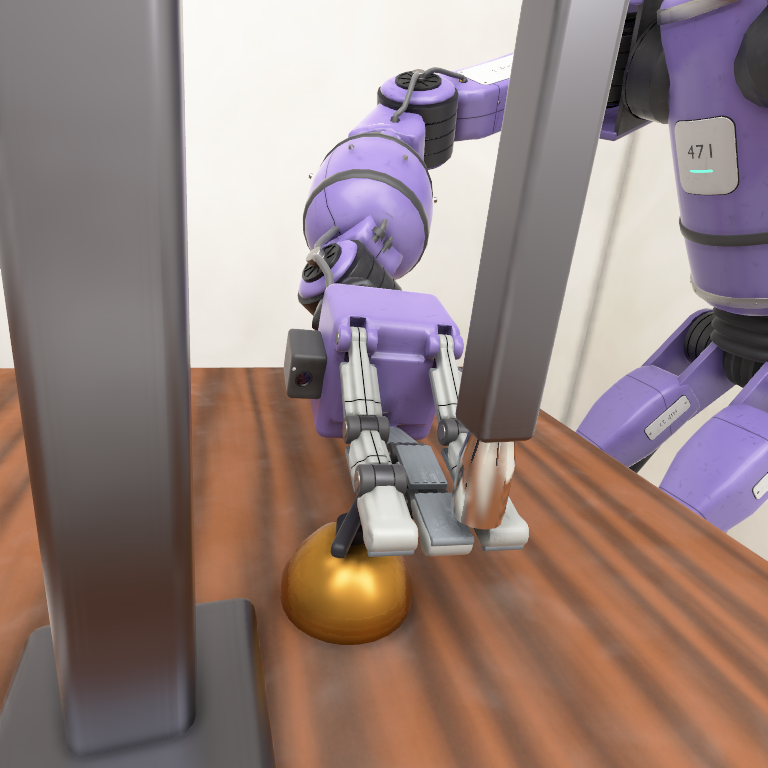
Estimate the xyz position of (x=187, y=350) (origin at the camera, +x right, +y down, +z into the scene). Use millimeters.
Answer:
(-57, -10, 153)

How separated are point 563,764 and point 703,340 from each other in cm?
87.2

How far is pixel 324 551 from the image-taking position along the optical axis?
0.266 m

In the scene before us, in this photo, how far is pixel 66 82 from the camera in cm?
11.7

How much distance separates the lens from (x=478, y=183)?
1.535 meters

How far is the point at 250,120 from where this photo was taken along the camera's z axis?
50.87 inches

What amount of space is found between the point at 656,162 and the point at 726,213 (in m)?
1.042

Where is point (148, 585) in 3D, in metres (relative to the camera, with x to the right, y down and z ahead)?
(-0.076, 0.065, 0.168)

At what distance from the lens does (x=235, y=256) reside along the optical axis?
139.2 cm

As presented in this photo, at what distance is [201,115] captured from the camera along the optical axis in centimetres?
125.6

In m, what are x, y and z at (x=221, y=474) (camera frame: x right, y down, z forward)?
(-0.122, 0.068, 0.392)

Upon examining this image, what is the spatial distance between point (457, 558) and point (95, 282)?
0.870 ft

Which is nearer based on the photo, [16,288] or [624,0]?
[16,288]

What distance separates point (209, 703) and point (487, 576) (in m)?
0.170

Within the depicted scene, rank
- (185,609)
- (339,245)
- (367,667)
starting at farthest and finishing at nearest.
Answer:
(339,245)
(367,667)
(185,609)

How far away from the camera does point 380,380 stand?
31.5cm

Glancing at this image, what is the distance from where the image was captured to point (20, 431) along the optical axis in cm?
42.2

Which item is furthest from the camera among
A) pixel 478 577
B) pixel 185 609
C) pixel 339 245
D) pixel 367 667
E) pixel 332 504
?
pixel 339 245

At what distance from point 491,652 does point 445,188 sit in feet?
4.709

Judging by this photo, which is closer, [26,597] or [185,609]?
[185,609]

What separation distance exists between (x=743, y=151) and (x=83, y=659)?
2.617 feet

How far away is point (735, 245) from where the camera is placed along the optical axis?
27.53 inches

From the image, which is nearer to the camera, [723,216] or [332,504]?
[332,504]
